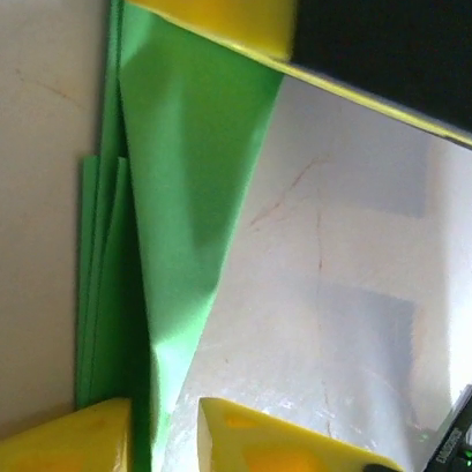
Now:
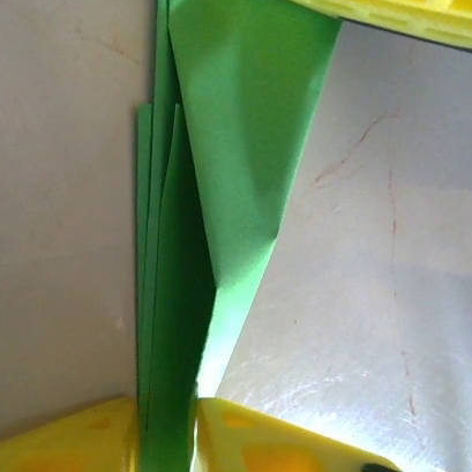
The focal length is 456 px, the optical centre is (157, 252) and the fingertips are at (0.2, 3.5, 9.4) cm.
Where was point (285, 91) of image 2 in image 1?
[230, 143]
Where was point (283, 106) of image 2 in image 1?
[225, 159]
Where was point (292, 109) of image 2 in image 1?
[234, 162]
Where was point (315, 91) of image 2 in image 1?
[256, 144]
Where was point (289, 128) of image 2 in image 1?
[230, 181]
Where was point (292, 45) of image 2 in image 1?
[237, 99]
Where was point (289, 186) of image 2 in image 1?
[229, 237]
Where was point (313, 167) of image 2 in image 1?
[250, 211]
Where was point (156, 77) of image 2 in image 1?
[103, 131]
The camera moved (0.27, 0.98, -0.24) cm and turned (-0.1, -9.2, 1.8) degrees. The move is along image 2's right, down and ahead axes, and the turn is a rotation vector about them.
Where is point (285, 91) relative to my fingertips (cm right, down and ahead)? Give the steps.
Match in image 1: (230, 143)
Lens distortion: small
Without the rotation = (230, 143) rotated by (0.1, 9.2, -1.8) degrees = (304, 134)
Parallax in y = 134 − 91 = 43 px
Pixels from centre = 134 − 252 = -118 px
Depth = (focal length × move down − pixels from centre × move ahead) / parallax = (456 × 0.98 − (-118) × (-0.24)) / 43 = (446.88 − 28.32) / 43 = 418.56 / 43 = 9.7 cm
Right of the camera = (x − centre x) × depth / focal length = (285 − 157) × 9.7 / 456 = 2.7 cm
Down from the camera = (y − centre y) × depth / focal length = (91 − 252) × 9.7 / 456 = -3.4 cm
From the fingertips = (right, down, depth) − fingertips = (2.7, -3.4, 9.7) − (0.2, 3.5, 9.4) = (2.5, -6.9, 0.3) cm
Between the fingers? no
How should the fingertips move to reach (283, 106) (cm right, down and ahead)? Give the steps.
Match in image 1: (225, 159)
Lens distortion: small
Without the rotation = (225, 159) rotated by (0.1, 9.2, -1.8) degrees = (299, 151)
Parallax in y = 151 − 106 = 45 px
Pixels from centre = 151 − 252 = -101 px
Depth = (focal length × move down − pixels from centre × move ahead) / parallax = (456 × 0.98 − (-101) × (-0.24)) / 45 = (446.88 − 24.24) / 45 = 422.64 / 45 = 9.4 cm
Right of the camera = (x − centre x) × depth / focal length = (283 − 157) × 9.4 / 456 = 2.6 cm
Down from the camera = (y − centre y) × depth / focal length = (106 − 252) × 9.4 / 456 = -3.0 cm
From the fingertips = (right, down, depth) − fingertips = (2.6, -3.0, 9.4) − (0.2, 3.5, 9.4) = (2.4, -6.5, 0.0) cm
Between the fingers? no
